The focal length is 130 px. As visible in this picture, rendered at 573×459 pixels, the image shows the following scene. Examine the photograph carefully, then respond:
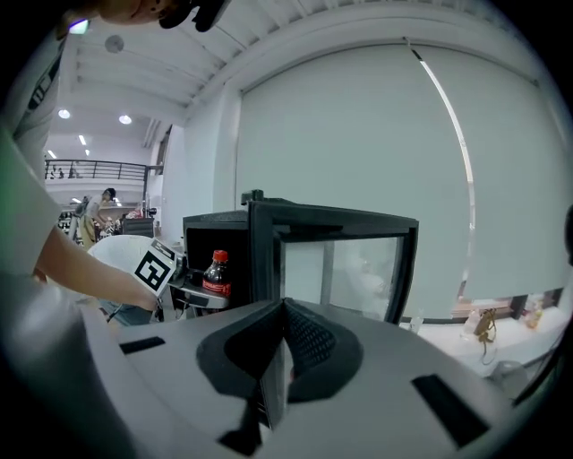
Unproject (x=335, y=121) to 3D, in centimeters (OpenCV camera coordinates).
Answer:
(30.1, -68.1, 69.0)

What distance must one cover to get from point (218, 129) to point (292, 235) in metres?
1.398

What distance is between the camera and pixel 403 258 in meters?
0.237

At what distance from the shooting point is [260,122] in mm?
981

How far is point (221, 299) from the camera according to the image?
0.216m

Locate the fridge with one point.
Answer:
[295,241]

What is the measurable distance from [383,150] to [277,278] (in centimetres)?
84.8

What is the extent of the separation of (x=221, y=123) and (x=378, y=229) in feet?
4.813

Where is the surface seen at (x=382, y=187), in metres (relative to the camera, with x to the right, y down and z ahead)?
(0.505, -0.223, 0.613)

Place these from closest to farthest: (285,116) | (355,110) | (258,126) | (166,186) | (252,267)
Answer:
(252,267), (355,110), (285,116), (258,126), (166,186)

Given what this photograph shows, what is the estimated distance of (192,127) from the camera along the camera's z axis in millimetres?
1306

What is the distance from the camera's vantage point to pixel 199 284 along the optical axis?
0.233 meters

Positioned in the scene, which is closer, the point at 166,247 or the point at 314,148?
the point at 166,247

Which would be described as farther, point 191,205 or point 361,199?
point 191,205

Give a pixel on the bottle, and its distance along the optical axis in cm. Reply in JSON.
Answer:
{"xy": [217, 272], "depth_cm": 23.9}

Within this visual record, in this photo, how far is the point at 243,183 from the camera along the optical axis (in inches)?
43.86

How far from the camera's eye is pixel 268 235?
0.115m

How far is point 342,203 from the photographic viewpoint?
73.3 cm

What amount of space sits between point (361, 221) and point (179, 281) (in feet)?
1.048
